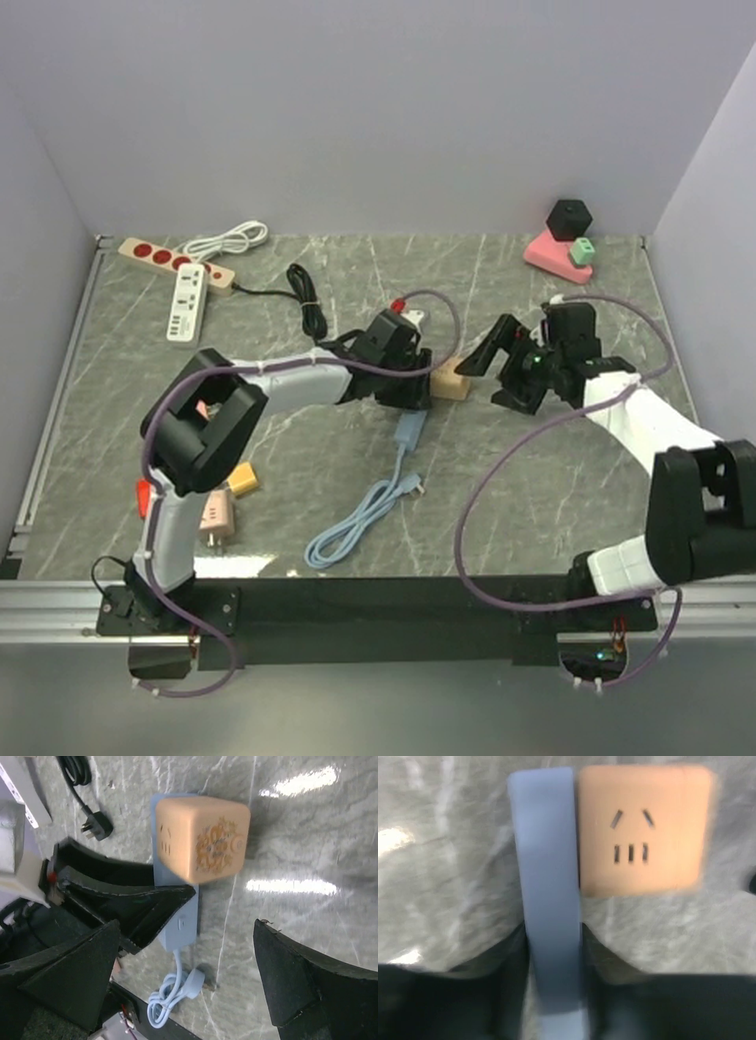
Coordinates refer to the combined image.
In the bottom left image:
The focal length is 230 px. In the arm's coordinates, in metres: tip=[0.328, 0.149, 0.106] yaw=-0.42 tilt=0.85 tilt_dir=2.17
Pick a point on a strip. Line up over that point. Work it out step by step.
Strip: pixel (180, 927)
Where the gripper would land: (261, 882)
Gap right in the image: about -0.075 m
Gap up in the image: about -0.070 m
Image right, in the arm's axes = (cos(yaw), sin(yaw)) = (cos(-0.42), sin(-0.42)) = (0.913, -0.408)
Image up, in the arm's axes = (-sin(yaw), cos(yaw)) = (0.408, 0.913)
Move = gap right * image right + gap up * image up = -0.075 * (0.913, -0.408) + (-0.070) * (0.408, 0.913) = (-0.097, -0.033) m
New position = tip + move = (0.328, 0.149) + (-0.097, -0.033) = (0.231, 0.116) m
Length of the move = sqrt((-0.097)^2 + (-0.033)^2) = 0.102 m
Lined up before moving (within 0.02 m)? 0.102 >= 0.02, so no
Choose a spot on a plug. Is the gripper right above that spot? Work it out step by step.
Plug: pixel (193, 984)
Where the gripper would land: (261, 882)
Gap right in the image: about -0.060 m
Gap up in the image: about -0.153 m
Image right, in the arm's axes = (cos(yaw), sin(yaw)) = (cos(-0.42), sin(-0.42)) = (0.913, -0.408)
Image up, in the arm's axes = (-sin(yaw), cos(yaw)) = (0.408, 0.913)
Move = gap right * image right + gap up * image up = -0.060 * (0.913, -0.408) + (-0.153) * (0.408, 0.913) = (-0.117, -0.115) m
New position = tip + move = (0.328, 0.149) + (-0.117, -0.115) = (0.211, 0.034) m
Length of the move = sqrt((-0.117)^2 + (-0.115)^2) = 0.164 m
Lined up (within 0.02 m)? 0.164 >= 0.02, so no
